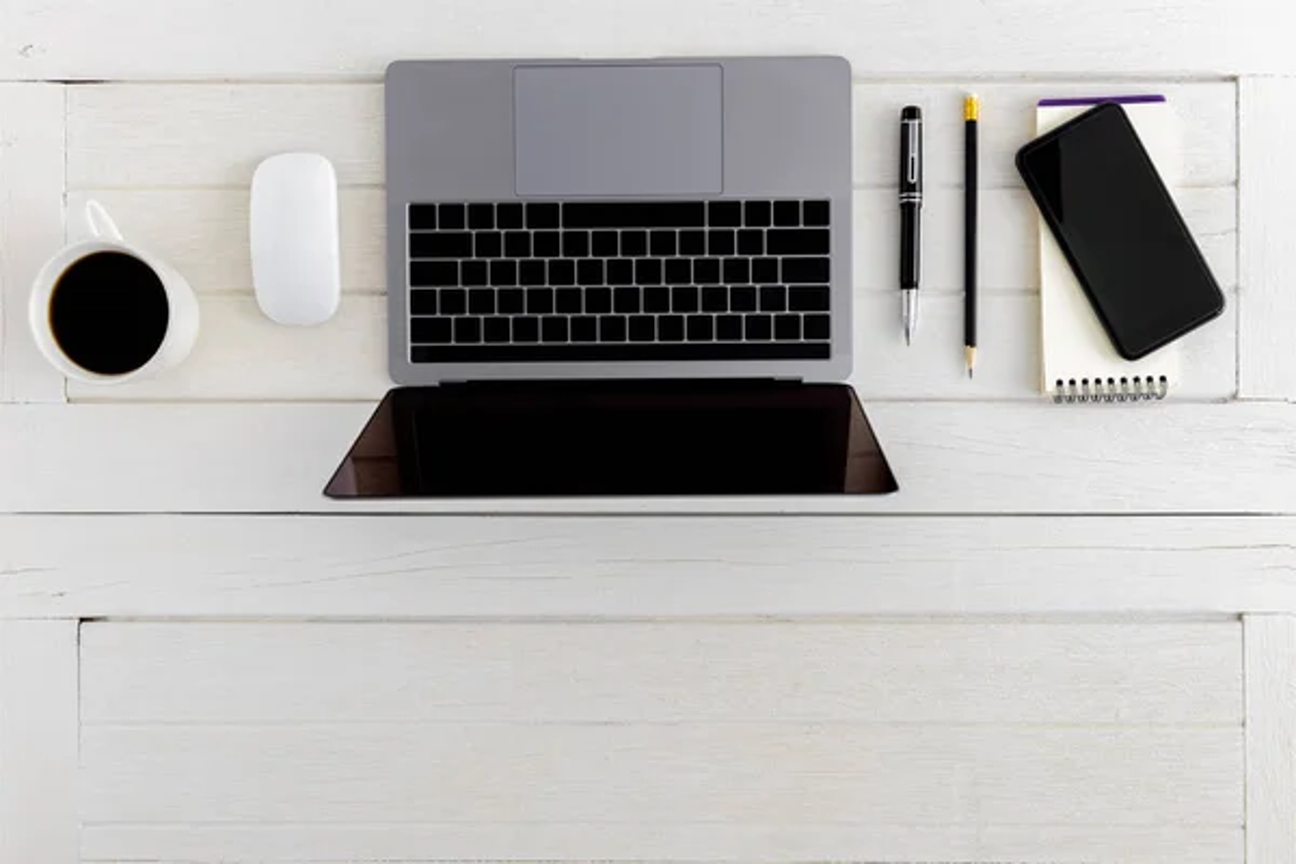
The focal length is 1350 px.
Does the laptop at (616,284) have a width larger than 20 centimetres?
=> yes
In the real world, how wide is the smartphone? Round it.
=> 8 centimetres
How much is the width of the spiral notebook? Round it.
=> 10 centimetres
In the real world, how long is the smartphone? Round it.
=> 16 centimetres
If you measured the spiral notebook with a tape, what would you get along its longest side? Round it.
=> 20 centimetres
how long is the laptop keyboard
Round it.
=> 27 centimetres
